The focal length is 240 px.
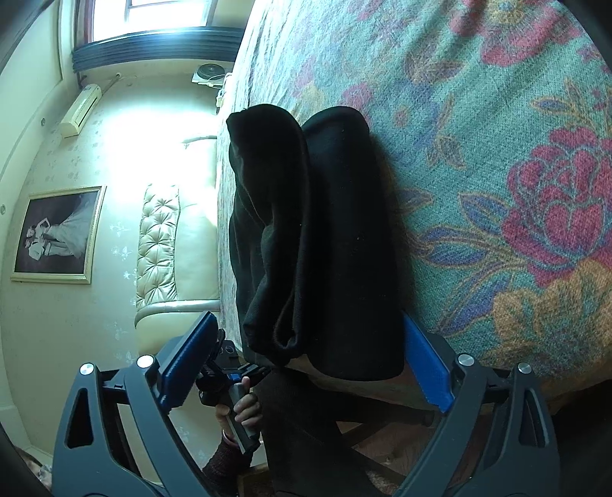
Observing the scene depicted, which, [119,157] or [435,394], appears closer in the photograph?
[435,394]

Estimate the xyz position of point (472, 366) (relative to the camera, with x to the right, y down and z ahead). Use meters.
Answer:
(0.059, 0.043, 0.062)

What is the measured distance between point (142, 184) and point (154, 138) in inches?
19.45

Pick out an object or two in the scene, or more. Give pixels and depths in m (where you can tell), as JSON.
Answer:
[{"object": "padded headboard", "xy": [158, 244], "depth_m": 1.319}, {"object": "framed photograph", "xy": [57, 234]}, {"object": "air conditioner", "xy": [81, 111]}]

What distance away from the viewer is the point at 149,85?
1958mm

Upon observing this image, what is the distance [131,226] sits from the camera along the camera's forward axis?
1493 millimetres

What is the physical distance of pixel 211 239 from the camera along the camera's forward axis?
4.493 ft

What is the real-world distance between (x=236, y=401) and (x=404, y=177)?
0.38 metres

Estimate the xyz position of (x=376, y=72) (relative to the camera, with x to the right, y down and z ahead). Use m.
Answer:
(0.056, -0.146, 0.150)

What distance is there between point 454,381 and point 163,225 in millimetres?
1662

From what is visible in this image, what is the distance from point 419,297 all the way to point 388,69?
0.17 m

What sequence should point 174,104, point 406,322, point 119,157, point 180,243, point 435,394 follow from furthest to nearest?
1. point 174,104
2. point 119,157
3. point 180,243
4. point 406,322
5. point 435,394

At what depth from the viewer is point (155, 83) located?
1.99 meters

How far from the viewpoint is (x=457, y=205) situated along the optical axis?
0.11 metres

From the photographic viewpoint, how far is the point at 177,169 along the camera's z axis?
1.49 m

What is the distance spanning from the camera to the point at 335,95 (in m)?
0.21

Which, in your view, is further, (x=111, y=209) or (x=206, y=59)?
(x=206, y=59)

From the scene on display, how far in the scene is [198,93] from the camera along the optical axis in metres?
2.12
